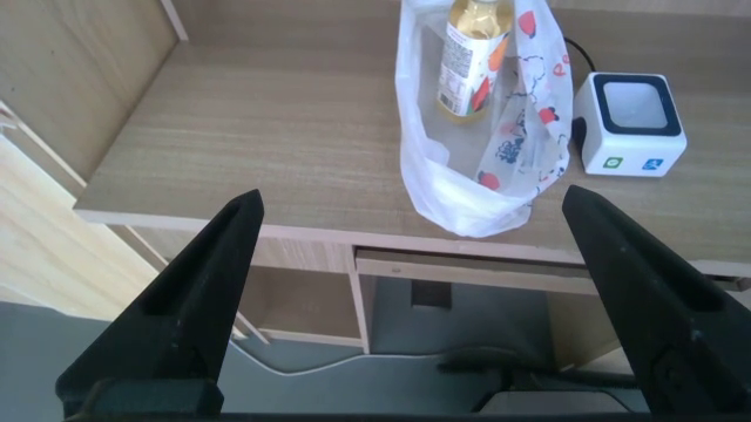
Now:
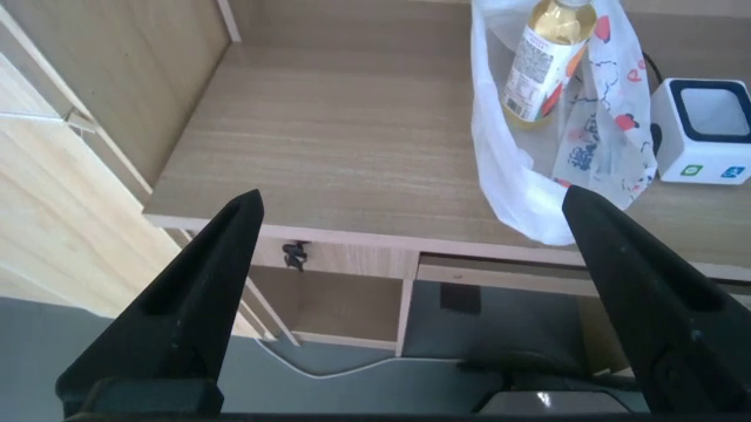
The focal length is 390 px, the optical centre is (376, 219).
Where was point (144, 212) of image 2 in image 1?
[75, 208]
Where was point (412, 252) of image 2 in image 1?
[344, 246]
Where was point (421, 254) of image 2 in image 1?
[356, 248]
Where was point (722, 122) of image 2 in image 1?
[646, 115]
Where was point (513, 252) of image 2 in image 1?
[439, 245]
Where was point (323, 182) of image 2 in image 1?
[253, 177]
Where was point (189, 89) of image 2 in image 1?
[130, 87]
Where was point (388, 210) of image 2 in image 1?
[314, 204]
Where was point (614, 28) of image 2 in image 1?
[539, 24]
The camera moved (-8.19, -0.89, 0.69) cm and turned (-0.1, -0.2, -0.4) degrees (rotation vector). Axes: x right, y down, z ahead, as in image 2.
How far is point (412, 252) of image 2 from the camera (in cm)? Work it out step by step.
Match in image 1: (344, 246)
Lens distortion: small
Without the rotation = (344, 246) rotated by (0.1, 0.2, 0.4) degrees = (345, 245)
Parallax in x = 345 - 412 = -67 px
Pixels from centre = 345 - 376 = -31 px
Depth = (focal length * move right - pixels from centre * move ahead) / parallax = (390 * (-8.19) - (-31) * 0.69) / (-67) = (-3194.1 - (-21.39)) / (-67) = -3172.71 / (-67) = 47.4 cm
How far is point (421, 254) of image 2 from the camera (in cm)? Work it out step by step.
Match in image 1: (356, 248)
Lens distortion: small
Without the rotation = (356, 248) rotated by (0.1, 0.2, 0.4) degrees = (357, 247)
Parallax in x = 357 - 421 = -64 px
Pixels from centre = 357 - 376 = -19 px
Depth = (focal length * move right - pixels from centre * move ahead) / parallax = (390 * (-8.19) - (-19) * 0.69) / (-64) = (-3194.1 - (-13.11)) / (-64) = -3180.99 / (-64) = 49.7 cm
